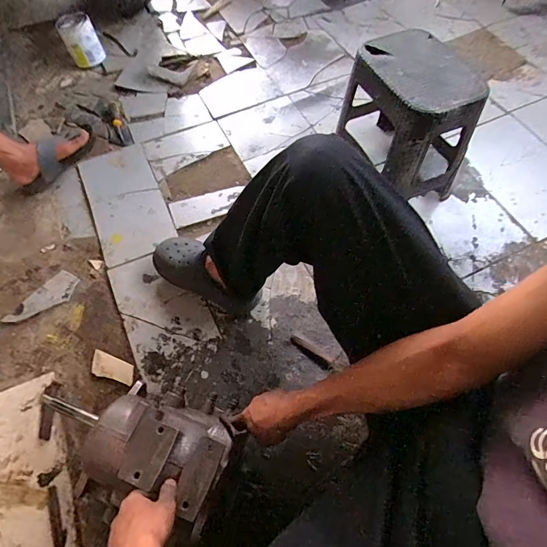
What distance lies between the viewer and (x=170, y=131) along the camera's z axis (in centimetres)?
115.3

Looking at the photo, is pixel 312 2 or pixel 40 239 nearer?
pixel 40 239

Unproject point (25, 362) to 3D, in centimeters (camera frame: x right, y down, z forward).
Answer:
(-54.3, 19.6, 83.0)

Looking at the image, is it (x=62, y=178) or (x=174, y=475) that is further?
(x=62, y=178)

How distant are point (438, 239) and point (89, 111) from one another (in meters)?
1.127

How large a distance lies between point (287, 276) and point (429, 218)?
1.348 feet

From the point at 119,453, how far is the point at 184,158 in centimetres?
82.6

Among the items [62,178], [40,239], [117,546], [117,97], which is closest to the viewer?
[117,546]

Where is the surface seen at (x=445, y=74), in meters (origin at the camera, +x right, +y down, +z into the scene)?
(0.366, -0.423, 0.806)

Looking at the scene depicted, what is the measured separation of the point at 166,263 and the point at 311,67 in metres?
0.899

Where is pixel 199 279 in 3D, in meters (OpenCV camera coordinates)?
(-0.169, 0.013, 0.864)

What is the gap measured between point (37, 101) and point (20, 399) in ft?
3.132

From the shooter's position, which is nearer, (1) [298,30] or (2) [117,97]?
(2) [117,97]

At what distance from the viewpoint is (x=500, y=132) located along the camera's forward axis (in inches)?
43.96

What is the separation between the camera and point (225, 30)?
142.8 cm

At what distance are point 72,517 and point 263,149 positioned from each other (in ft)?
3.200

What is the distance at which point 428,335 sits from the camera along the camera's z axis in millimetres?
432

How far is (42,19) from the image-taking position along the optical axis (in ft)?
4.797

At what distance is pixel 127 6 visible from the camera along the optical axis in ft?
4.151

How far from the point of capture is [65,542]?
67.4cm

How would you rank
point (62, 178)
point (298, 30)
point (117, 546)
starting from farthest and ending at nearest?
point (298, 30) → point (62, 178) → point (117, 546)

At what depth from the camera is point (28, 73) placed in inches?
50.66

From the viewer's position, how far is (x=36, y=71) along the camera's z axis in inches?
51.31
